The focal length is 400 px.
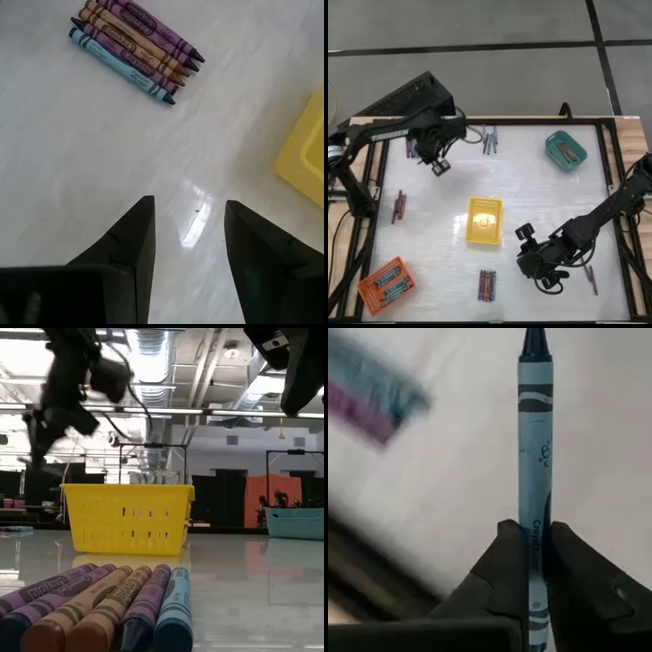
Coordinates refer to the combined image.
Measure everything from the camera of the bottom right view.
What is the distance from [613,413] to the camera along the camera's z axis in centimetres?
18.8

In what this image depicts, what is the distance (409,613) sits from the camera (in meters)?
0.273

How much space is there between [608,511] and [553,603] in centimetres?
13.5

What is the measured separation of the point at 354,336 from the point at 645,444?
15.6cm

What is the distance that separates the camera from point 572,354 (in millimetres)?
179

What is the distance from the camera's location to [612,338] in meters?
0.173

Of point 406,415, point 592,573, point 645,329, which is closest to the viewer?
point 592,573

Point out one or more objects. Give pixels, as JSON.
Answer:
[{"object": "blue-grey crayon", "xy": [533, 435]}]

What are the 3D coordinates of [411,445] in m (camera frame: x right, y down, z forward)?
(-0.044, -0.025, 0.222)

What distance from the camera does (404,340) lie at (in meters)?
0.195

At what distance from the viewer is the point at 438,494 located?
232mm

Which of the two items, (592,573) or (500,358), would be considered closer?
(592,573)

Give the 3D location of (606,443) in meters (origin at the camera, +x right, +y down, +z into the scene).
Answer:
(0.058, -0.024, 0.195)

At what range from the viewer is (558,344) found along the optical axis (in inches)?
7.05

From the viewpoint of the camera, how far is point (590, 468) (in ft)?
0.668

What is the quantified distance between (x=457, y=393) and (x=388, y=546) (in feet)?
0.381

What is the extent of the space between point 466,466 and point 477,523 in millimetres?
37

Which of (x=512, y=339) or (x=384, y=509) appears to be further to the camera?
(x=384, y=509)
